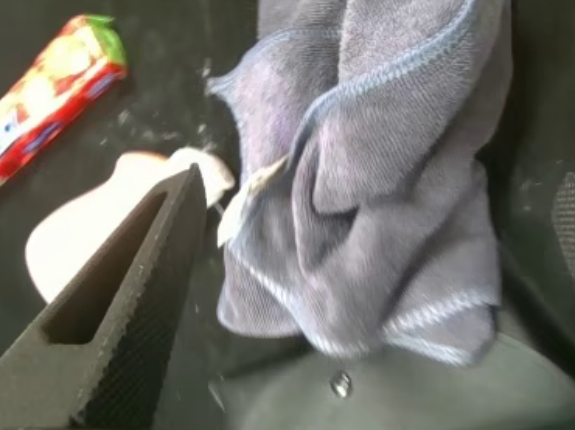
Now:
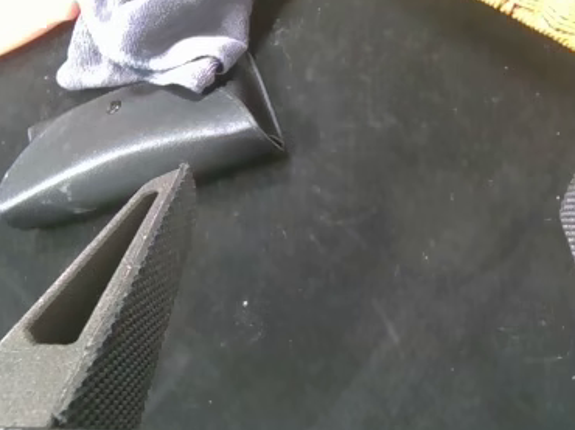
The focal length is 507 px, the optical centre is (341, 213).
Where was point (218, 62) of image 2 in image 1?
[488, 307]
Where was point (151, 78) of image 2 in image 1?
[383, 339]
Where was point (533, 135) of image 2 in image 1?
out of view
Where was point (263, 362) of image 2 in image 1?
out of view
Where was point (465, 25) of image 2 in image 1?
out of view
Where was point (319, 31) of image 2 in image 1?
out of view
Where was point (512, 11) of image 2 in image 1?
out of view
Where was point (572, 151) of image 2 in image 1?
out of view
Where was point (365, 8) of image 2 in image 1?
out of view
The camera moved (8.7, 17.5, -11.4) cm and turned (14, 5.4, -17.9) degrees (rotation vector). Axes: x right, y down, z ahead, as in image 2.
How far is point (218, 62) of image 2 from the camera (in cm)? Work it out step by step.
In image 1: (488, 307)
Lens distortion: small
Corrected for the turn = (488, 307) rotated by (-14, -5.4, 17.9) degrees = (390, 476)
Parallax in y = 476 - 62 = 414 px
Pixels from centre = 476 - 213 = 263 px
Depth = (focal length * move down - pixels from centre * move ahead) / parallax = (507 * 17.5 - 263 * (-11.4)) / 414 = (8872.5 - (-2998.2)) / 414 = 11870.7 / 414 = 28.7 cm
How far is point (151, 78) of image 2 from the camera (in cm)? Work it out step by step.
In image 1: (383, 339)
Lens distortion: small
Corrected for the turn = (383, 339) rotated by (-14, -5.4, 17.9) degrees = (272, 480)
Parallax in y = 480 - 78 = 402 px
Pixels from centre = 480 - 213 = 267 px
Depth = (focal length * move down - pixels from centre * move ahead) / parallax = (507 * 17.5 - 267 * (-11.4)) / 402 = (8872.5 - (-3043.8)) / 402 = 11916.3 / 402 = 29.6 cm
